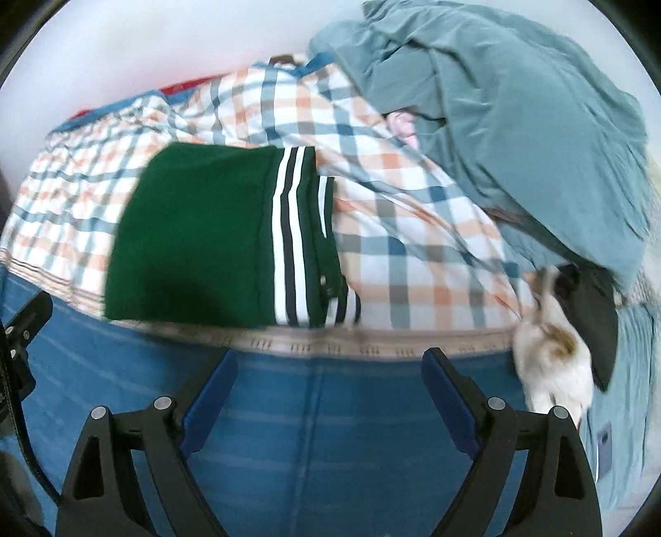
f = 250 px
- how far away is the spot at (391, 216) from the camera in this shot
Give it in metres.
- roughly 0.463 metres
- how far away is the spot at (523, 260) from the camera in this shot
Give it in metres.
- roughly 0.463 metres
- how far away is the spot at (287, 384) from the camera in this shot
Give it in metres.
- roughly 0.362 metres
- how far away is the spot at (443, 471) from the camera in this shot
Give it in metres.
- roughly 0.324 metres
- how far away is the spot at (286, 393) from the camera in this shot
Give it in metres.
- roughly 0.357 metres
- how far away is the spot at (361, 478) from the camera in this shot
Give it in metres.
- roughly 0.318 metres
